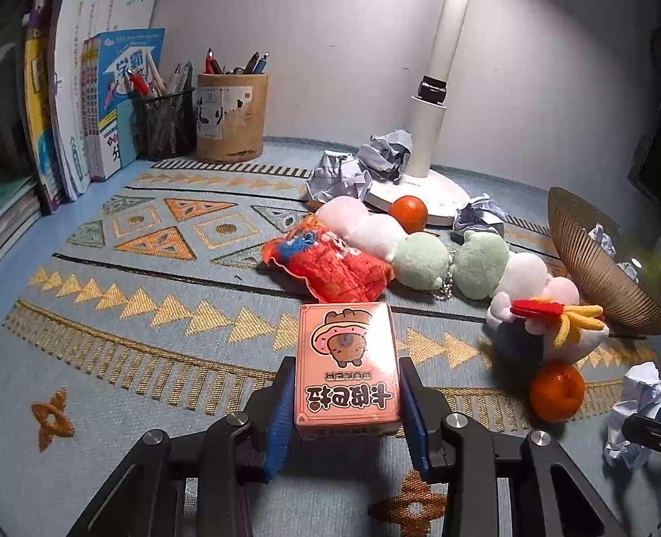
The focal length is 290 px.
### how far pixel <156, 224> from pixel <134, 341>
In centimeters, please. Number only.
13.2

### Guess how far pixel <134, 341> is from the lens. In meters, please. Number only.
0.142

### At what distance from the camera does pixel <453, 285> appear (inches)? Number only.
8.7

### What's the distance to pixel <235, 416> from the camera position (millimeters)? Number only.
75

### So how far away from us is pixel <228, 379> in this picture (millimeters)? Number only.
137

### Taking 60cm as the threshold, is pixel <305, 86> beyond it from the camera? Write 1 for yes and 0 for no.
0

